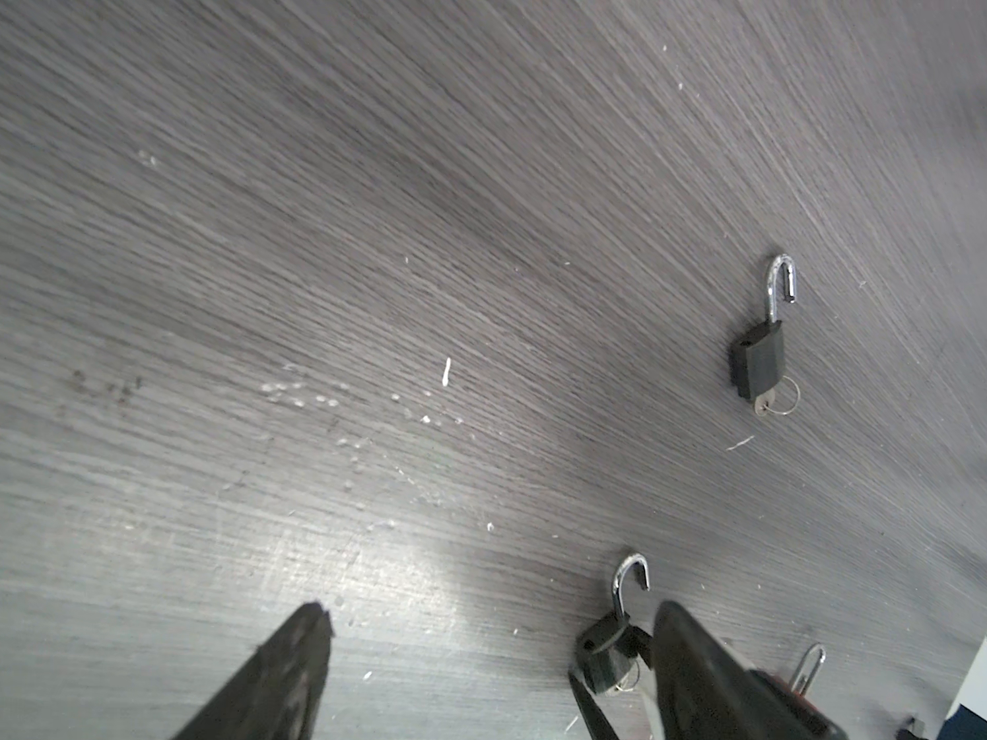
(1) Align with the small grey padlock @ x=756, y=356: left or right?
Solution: right
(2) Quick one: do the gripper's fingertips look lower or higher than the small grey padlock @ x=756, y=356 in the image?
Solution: lower
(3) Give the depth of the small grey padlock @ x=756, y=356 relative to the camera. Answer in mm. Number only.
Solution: 224
